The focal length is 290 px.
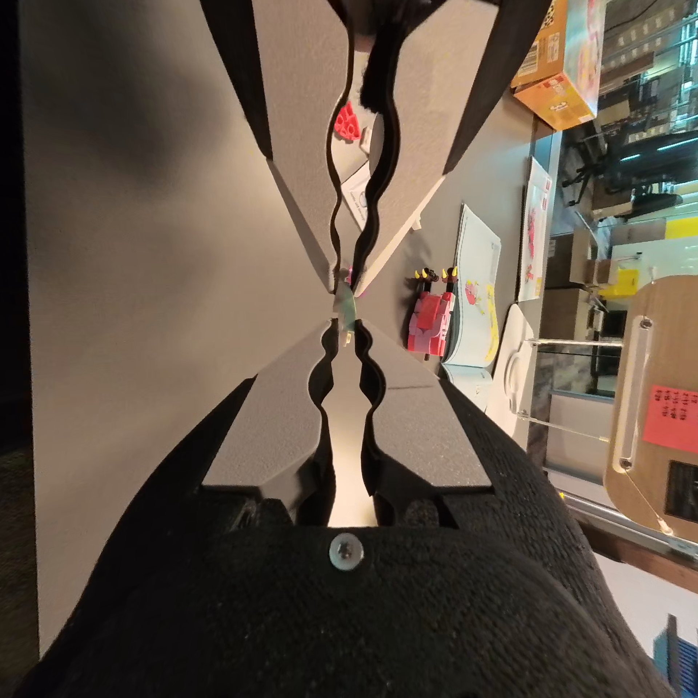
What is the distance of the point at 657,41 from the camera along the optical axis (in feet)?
7.950

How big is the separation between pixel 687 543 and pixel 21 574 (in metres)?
4.742

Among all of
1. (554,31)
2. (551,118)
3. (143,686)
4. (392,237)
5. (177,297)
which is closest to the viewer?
(143,686)

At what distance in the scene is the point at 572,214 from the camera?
3.544 metres

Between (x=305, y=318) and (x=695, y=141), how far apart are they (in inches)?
159.30

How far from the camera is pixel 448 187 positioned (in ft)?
1.090

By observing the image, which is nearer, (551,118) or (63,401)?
(63,401)

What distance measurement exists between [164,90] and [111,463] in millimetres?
189

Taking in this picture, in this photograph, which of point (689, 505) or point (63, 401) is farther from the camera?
point (689, 505)

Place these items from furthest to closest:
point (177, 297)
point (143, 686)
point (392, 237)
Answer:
point (177, 297) → point (392, 237) → point (143, 686)

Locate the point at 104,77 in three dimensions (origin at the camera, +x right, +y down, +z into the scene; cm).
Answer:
(-11.0, -12.2, 13.1)

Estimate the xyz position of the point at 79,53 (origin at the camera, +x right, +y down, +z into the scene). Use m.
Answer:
(-0.115, -0.126, 0.125)

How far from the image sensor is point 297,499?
0.072 meters

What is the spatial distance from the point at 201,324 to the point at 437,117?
149 millimetres

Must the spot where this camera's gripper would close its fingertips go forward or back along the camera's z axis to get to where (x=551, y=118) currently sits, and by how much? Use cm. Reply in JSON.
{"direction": "forward", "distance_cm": 35.4}

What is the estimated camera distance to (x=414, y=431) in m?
0.077

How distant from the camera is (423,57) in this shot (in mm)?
83

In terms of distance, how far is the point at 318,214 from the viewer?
0.110m

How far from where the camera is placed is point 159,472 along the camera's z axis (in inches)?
2.65

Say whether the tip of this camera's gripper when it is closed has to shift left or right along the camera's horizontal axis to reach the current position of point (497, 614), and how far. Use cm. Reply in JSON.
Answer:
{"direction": "right", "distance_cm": 2.2}

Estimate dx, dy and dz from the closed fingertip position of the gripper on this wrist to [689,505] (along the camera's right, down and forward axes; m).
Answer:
(0.430, 0.211, 0.216)

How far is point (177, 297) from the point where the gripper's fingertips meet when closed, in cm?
9.4

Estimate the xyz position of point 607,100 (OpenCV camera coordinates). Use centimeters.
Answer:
(266.5, -256.0, 302.1)

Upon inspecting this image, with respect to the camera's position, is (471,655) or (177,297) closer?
(471,655)

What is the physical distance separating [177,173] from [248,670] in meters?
0.193

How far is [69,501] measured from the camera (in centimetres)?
13.7

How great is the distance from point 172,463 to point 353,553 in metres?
0.047
